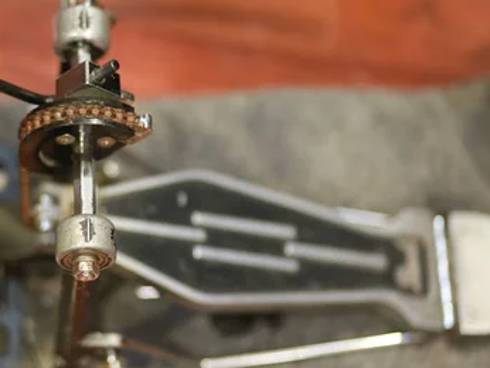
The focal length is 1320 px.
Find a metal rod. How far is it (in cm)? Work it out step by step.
Position in the image: (309, 350)
Opposite edges: (198, 364), (425, 336)
Span in pixels = sqrt((425 - 198)**2 + (364 - 336)**2) = 229 px
Physical span ~ 15.2 cm
Distance = focal length * physical span / span in pixels = 1320 * 15.2 / 229 = 87.6 cm
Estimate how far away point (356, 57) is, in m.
0.971
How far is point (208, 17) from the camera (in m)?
0.972
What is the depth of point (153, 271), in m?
0.821
